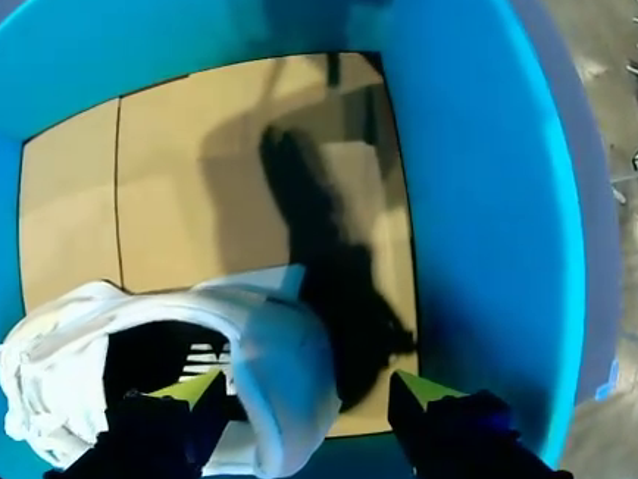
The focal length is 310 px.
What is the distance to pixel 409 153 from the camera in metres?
0.186

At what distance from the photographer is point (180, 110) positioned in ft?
0.671

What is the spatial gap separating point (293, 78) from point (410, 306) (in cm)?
18.0

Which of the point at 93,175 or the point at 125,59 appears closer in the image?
the point at 125,59

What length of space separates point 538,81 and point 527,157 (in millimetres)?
24

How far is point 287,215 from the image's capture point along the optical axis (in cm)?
20.0

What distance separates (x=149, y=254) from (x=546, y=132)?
0.230 meters

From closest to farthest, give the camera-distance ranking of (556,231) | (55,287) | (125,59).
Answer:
(556,231) → (125,59) → (55,287)

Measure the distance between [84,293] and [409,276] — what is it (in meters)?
0.231

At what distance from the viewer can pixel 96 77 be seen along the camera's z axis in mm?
169

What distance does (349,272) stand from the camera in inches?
7.77

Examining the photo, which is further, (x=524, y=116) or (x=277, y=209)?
(x=277, y=209)

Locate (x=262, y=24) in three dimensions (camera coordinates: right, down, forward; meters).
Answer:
(-0.036, -0.141, 0.165)

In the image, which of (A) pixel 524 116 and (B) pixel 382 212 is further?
(B) pixel 382 212

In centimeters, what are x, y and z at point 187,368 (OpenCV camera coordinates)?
(-7.3, 7.1, 15.2)

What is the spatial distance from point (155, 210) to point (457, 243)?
194mm

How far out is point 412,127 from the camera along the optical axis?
0.172 meters

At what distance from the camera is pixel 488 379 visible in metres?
0.103

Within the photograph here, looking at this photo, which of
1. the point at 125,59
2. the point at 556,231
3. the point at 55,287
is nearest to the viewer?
the point at 556,231

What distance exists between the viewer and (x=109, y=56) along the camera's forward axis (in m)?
0.152

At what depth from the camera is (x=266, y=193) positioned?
20.1cm

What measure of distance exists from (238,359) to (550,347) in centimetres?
9.5

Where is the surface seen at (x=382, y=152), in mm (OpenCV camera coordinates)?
(43, -59, 202)
